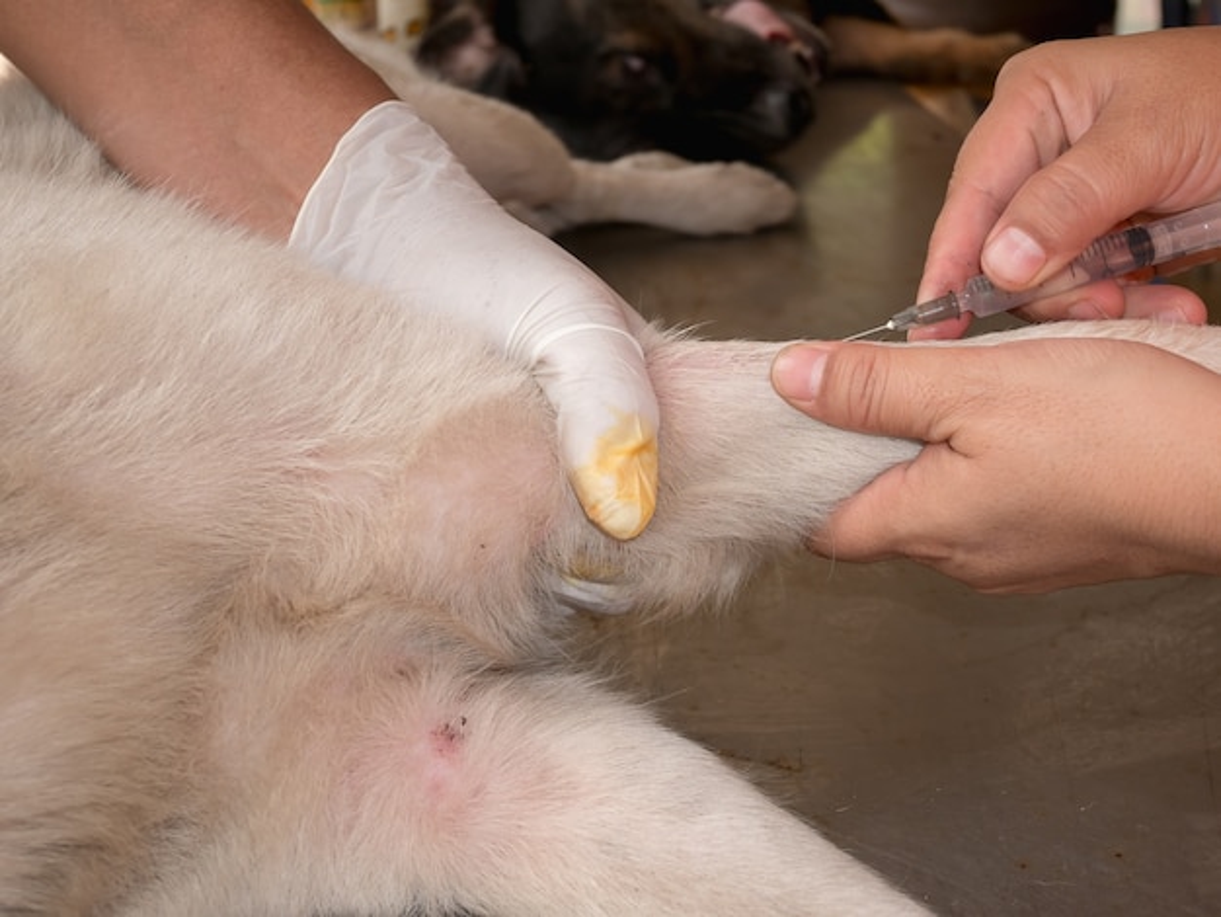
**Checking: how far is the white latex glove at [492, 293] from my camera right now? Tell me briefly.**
Depth: 72.2 centimeters.

